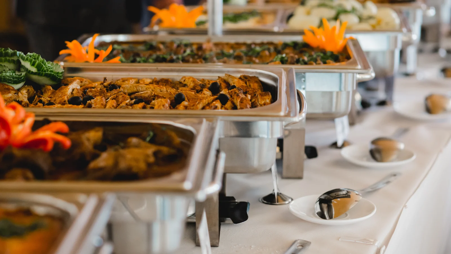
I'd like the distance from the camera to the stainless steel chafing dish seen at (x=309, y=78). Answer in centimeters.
121.1 cm

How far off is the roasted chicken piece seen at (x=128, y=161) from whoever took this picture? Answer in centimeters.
82.9 cm

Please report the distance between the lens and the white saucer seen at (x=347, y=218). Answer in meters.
1.032 m

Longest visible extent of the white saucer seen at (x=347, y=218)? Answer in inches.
5.2 in

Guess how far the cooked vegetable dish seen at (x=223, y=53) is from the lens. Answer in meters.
1.398 m

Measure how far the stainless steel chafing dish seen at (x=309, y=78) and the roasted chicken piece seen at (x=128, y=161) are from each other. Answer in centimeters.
48.3 cm

